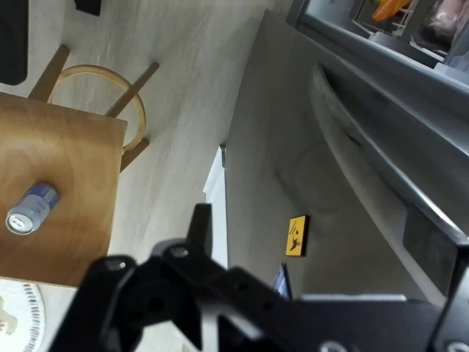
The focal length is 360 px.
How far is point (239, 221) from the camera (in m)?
0.90
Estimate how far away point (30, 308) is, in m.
2.04
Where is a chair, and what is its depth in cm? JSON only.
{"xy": [70, 245], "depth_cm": 94.1}
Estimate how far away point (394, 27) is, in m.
0.87
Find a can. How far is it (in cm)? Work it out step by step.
Position in the image: (32, 209)
Edges: (21, 199), (44, 220)
Size in the image = √((44 − 21)² + (220 − 199)²) = 31 px
True size ≈ 6.8 cm
Distance = focal length × true size / size in the image = 360 × 6.8 / 31 = 79.0 cm
